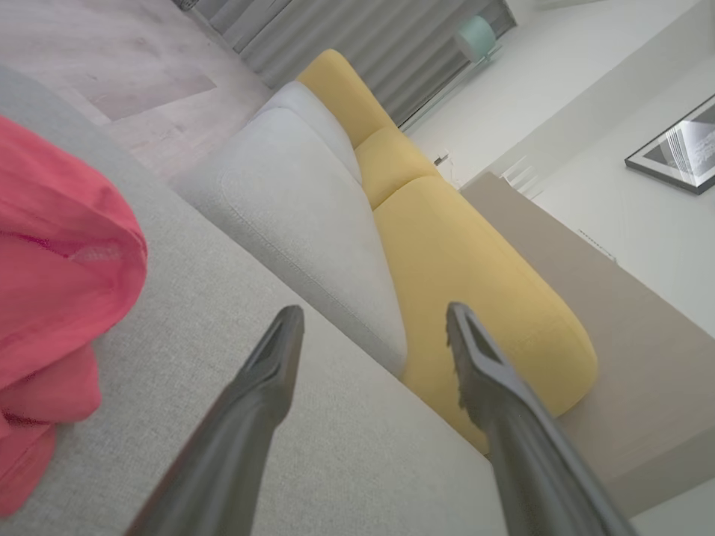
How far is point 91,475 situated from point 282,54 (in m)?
3.676

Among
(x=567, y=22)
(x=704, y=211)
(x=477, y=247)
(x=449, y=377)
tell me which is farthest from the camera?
(x=567, y=22)

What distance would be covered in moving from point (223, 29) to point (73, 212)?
3697 millimetres

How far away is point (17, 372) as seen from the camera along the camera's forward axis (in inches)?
5.37

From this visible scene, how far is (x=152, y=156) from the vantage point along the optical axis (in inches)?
44.62

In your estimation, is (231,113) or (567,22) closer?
(231,113)

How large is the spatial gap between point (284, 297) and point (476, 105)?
8.648ft

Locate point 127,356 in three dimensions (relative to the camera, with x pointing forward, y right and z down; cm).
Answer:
(23.3, -14.6, 5.6)

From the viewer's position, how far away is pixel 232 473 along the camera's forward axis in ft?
0.198

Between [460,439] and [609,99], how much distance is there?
1.982 m

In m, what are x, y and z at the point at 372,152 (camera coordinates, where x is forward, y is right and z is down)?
(2.345, 0.095, -0.734)

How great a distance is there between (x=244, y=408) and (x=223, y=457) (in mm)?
11

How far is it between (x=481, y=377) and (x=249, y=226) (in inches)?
22.40

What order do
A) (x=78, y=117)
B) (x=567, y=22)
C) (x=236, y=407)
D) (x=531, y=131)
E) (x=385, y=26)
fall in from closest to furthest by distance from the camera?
(x=236, y=407), (x=78, y=117), (x=531, y=131), (x=567, y=22), (x=385, y=26)

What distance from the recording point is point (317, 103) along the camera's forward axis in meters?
2.326

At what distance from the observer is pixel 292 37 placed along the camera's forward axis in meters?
3.190

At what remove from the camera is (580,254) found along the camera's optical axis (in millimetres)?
1155

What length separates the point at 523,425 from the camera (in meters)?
0.065

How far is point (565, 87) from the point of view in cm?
190.2

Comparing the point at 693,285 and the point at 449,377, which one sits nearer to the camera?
the point at 449,377

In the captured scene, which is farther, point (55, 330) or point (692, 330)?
point (692, 330)

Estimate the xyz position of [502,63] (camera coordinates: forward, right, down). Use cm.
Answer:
(281.4, 112.6, -158.3)

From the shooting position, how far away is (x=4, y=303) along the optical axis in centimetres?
13.3
